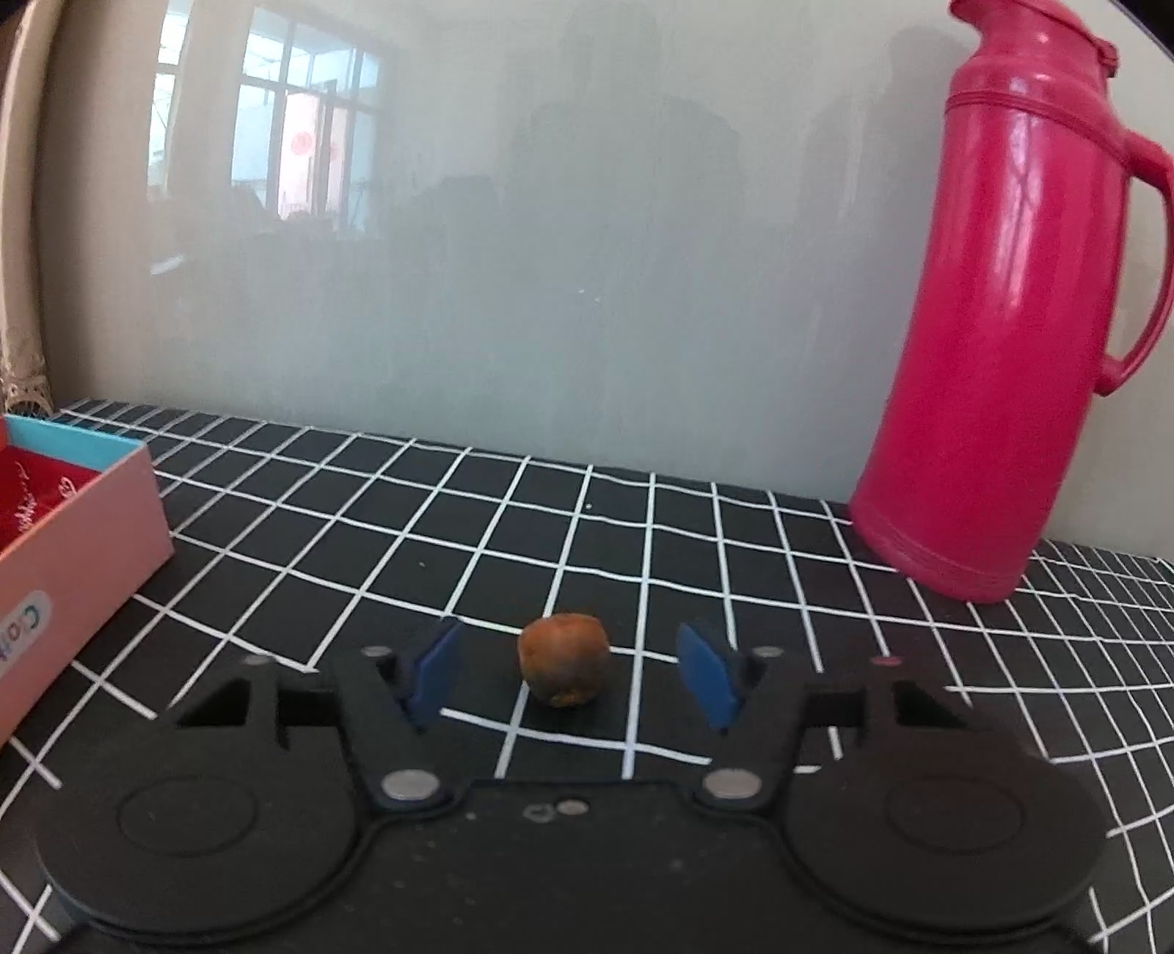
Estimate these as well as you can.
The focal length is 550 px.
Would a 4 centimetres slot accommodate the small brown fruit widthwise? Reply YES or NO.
YES.

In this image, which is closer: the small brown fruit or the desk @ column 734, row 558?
The small brown fruit.

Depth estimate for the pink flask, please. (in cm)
19.9 centimetres.

